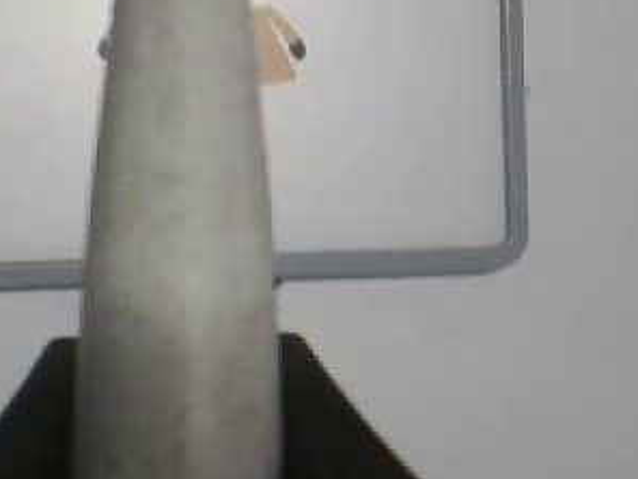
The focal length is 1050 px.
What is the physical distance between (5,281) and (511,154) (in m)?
0.17

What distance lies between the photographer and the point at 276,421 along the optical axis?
9.6 cm

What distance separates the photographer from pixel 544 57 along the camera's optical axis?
36.8 centimetres

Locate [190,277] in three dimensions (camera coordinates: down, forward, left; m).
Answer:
(0.003, 0.094, 0.011)

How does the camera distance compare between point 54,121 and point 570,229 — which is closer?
point 54,121

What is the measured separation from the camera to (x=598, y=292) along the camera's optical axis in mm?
376

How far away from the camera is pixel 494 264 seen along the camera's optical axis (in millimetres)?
362

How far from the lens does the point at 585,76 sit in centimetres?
37.2

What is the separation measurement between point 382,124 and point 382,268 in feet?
0.16

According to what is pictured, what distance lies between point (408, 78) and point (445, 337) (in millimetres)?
87

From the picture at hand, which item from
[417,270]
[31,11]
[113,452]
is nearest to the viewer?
[113,452]

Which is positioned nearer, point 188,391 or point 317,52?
point 188,391

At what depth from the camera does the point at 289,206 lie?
13.54 inches

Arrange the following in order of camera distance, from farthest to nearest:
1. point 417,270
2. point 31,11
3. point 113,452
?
point 417,270 > point 31,11 > point 113,452

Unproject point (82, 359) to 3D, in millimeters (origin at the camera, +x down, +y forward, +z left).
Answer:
(11, 95, 21)

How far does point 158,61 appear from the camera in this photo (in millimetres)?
105

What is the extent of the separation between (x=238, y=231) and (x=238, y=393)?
0.051ft

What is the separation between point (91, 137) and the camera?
0.33 metres

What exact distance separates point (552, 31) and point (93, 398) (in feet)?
1.00

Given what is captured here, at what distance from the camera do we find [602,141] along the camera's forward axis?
374mm

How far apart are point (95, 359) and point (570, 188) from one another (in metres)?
0.30

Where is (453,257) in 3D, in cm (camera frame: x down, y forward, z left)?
(0.6, 35.8, -4.4)

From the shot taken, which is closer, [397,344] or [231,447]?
[231,447]
